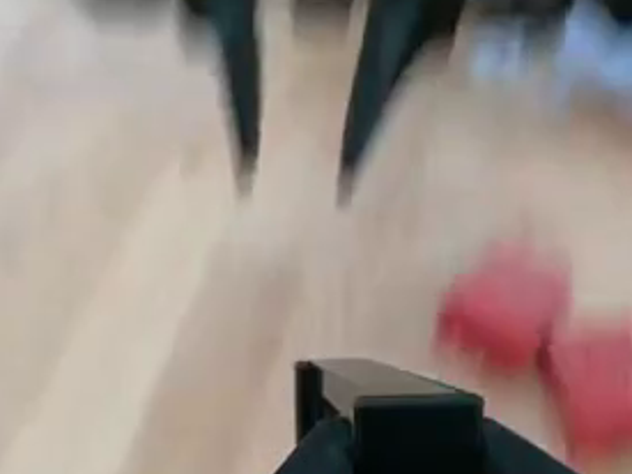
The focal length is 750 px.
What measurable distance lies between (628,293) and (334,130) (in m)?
0.200

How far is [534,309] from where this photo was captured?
0.351 metres

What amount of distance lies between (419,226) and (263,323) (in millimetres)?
111

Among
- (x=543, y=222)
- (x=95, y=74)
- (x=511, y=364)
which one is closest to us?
(x=511, y=364)

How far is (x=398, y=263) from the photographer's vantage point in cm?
39.9

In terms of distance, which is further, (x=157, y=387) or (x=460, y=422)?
(x=157, y=387)

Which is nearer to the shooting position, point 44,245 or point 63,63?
point 44,245

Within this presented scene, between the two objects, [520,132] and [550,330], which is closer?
[550,330]

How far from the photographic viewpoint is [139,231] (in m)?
0.402

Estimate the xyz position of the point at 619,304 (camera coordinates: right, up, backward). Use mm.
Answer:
(162, -36, -391)

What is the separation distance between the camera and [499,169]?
0.462m

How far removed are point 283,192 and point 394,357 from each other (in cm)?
12.7

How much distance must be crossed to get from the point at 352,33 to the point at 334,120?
10.6cm

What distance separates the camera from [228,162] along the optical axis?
1.471ft

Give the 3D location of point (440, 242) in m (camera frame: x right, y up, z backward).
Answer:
(0.069, -0.004, -0.413)

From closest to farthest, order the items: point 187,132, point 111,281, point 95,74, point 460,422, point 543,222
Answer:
1. point 460,422
2. point 111,281
3. point 543,222
4. point 187,132
5. point 95,74

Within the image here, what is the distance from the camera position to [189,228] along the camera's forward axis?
40.6 cm

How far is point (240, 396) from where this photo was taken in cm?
33.5

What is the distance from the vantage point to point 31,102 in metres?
0.472

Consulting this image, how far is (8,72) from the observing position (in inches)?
19.35

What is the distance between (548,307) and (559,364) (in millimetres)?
32

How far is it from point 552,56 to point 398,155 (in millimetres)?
129

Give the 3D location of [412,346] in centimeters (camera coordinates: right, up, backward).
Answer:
(4.8, -5.4, -36.2)
